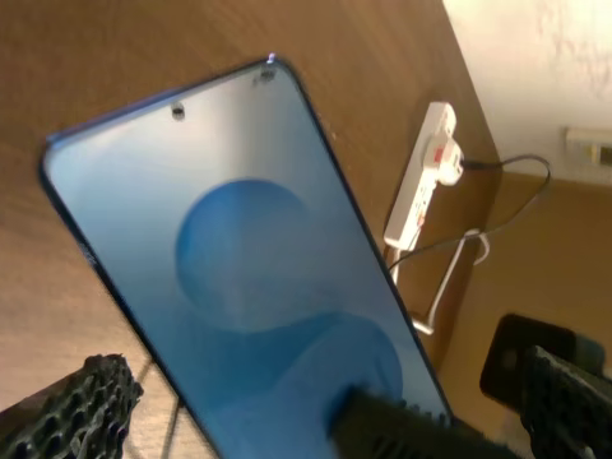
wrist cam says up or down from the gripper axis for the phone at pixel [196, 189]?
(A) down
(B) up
B
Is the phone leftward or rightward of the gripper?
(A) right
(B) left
B
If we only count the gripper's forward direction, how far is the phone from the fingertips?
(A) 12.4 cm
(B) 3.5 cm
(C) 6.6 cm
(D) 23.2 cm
B
